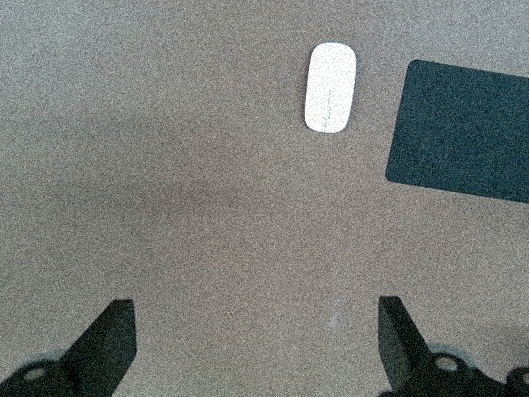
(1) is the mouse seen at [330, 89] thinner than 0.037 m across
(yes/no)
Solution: No
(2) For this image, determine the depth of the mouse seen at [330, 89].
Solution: 0.517 m, roughly.
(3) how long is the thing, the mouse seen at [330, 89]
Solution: I'd put the mouse seen at [330, 89] at 0.113 m.
